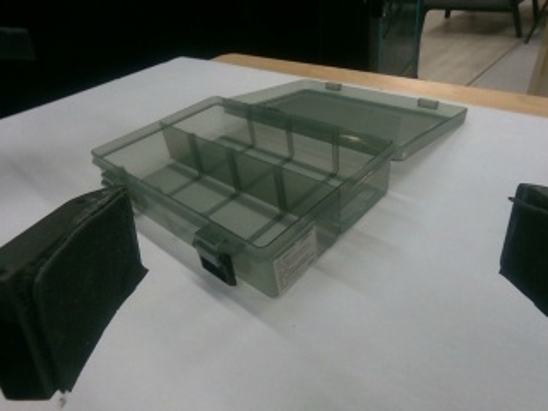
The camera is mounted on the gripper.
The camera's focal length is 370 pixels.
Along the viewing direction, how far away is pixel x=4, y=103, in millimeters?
Estimated at 730 mm.
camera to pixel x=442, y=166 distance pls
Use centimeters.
Somewhere near 29.1 cm.
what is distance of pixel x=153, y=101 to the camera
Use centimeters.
51.8 cm or so.
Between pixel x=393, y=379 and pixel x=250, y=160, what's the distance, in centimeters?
Approximately 16.4 cm.
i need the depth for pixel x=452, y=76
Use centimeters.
Looks like 208.5 cm.
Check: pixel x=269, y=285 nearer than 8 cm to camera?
Nope.
